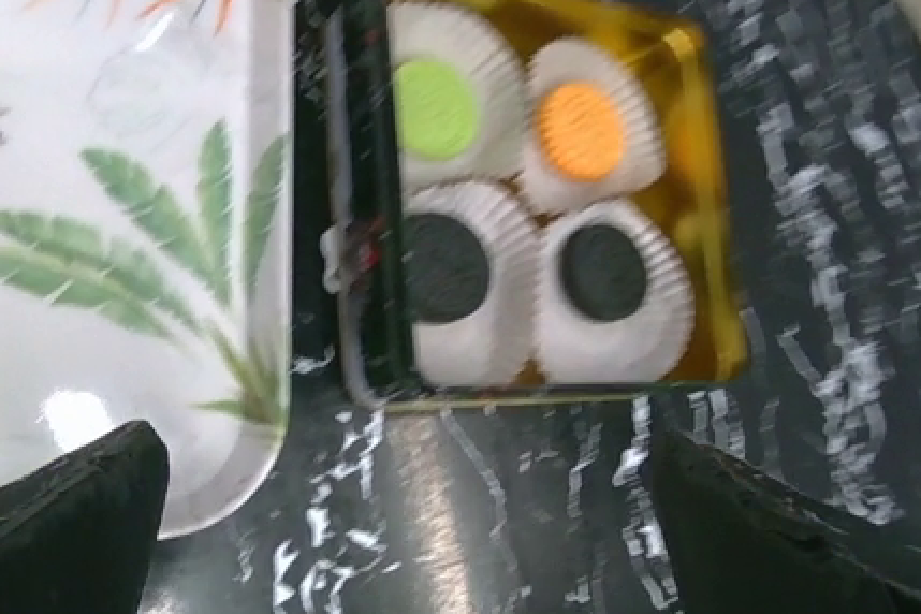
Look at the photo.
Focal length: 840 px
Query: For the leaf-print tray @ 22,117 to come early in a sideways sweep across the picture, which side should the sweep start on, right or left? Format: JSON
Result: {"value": "left"}
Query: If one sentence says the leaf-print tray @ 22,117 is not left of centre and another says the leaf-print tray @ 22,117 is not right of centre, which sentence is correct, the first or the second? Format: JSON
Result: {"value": "the second"}
